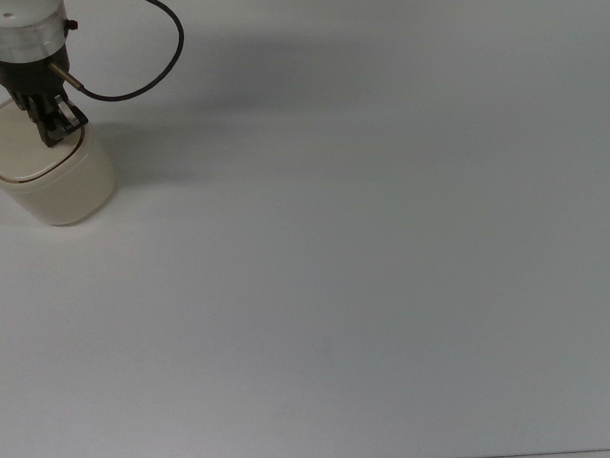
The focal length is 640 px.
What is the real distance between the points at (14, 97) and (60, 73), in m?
0.11
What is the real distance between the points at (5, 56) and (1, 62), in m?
0.02
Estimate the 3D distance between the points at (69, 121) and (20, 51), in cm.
11.2
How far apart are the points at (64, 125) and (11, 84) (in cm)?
6.7
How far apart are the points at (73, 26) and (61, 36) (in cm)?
1.8
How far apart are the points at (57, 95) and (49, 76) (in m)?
0.03
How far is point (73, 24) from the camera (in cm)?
63.2
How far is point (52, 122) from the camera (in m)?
0.74
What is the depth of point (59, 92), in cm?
67.8
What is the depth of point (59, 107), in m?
0.69
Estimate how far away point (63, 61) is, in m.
0.66
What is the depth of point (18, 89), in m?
0.65
